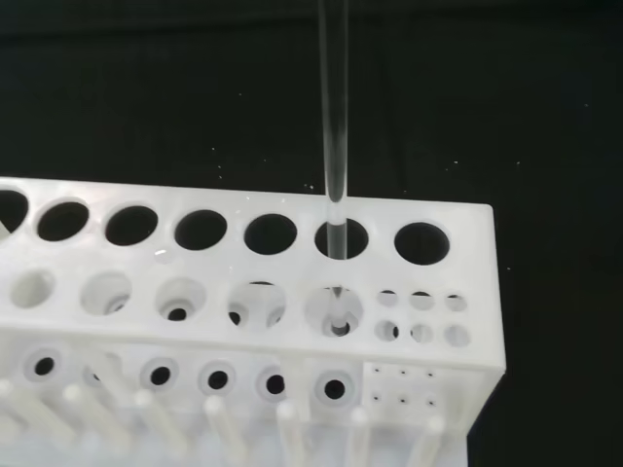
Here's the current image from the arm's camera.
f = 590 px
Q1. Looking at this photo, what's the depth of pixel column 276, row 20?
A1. 453 mm, roughly.

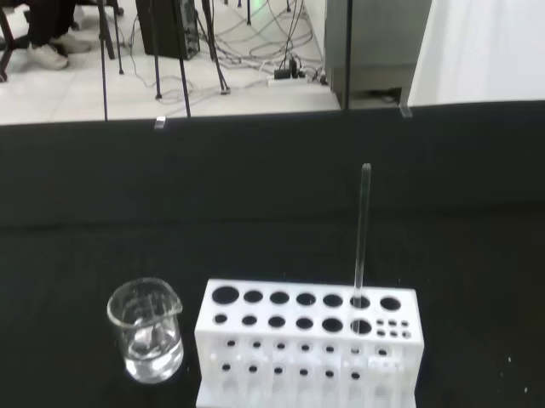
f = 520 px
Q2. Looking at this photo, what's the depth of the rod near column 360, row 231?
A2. 505 mm, roughly.

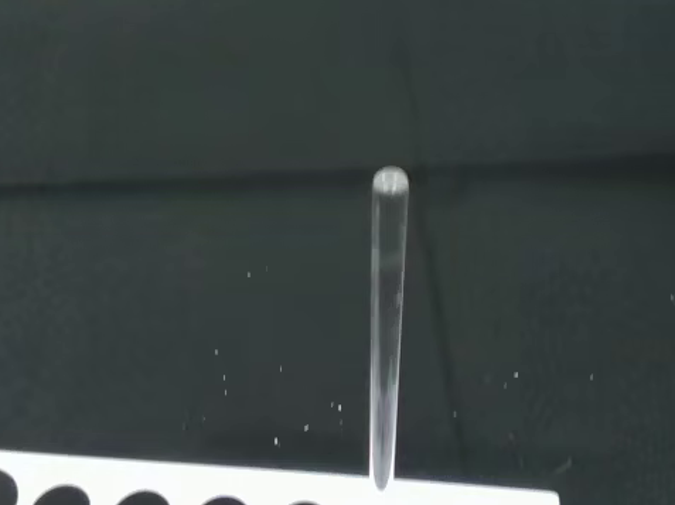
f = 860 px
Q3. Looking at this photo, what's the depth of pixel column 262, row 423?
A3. 425 mm, roughly.

